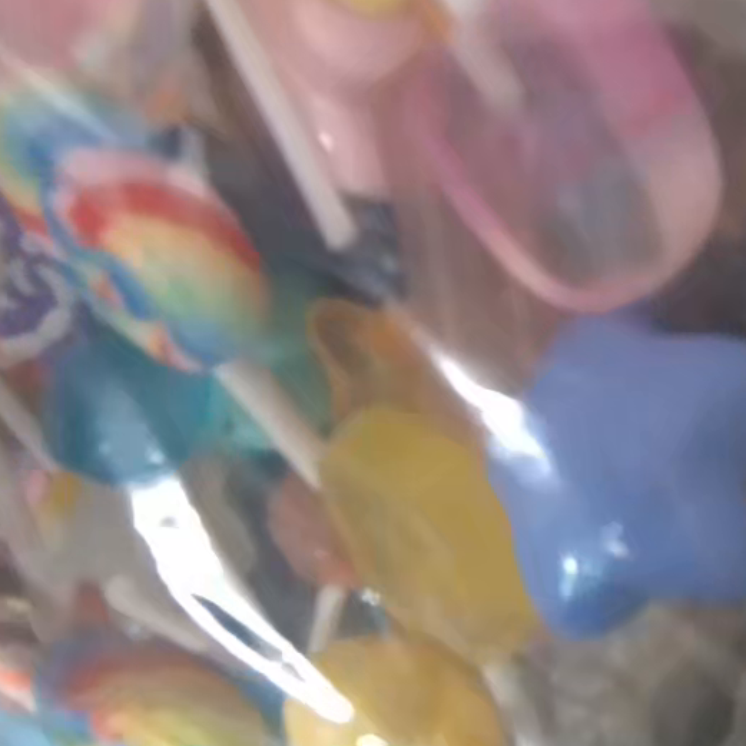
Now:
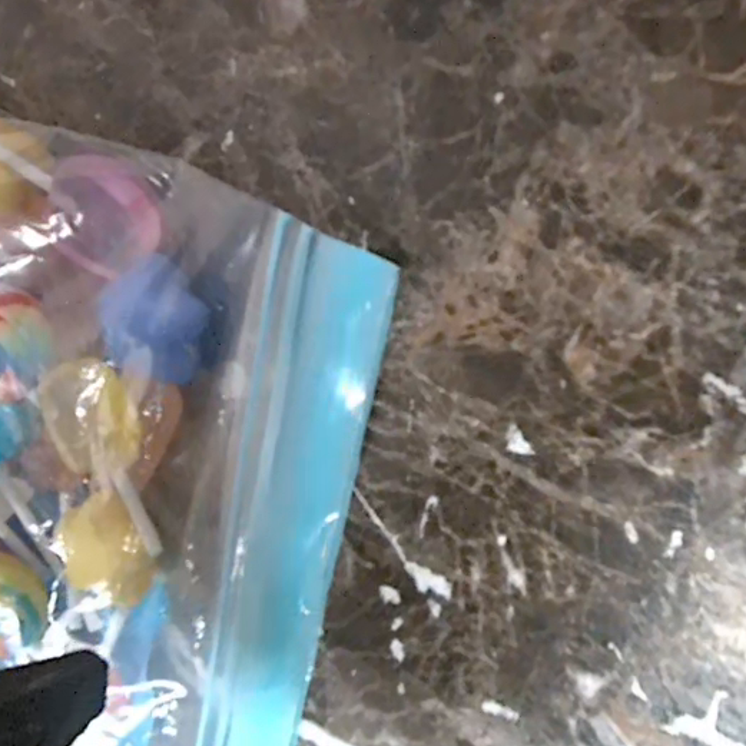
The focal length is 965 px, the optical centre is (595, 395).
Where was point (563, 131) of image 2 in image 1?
out of view
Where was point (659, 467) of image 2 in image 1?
out of view
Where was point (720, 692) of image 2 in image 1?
out of view
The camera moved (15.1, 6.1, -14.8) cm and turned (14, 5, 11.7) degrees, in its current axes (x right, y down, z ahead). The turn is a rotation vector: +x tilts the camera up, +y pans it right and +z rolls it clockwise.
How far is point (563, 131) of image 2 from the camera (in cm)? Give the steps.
Same point in image 1: out of view, so can't triangulate
Depth by eye ≈ 15.0 cm
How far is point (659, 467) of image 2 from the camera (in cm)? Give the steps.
Same point in image 1: out of view, so can't triangulate
Depth by eye ≈ 15.2 cm
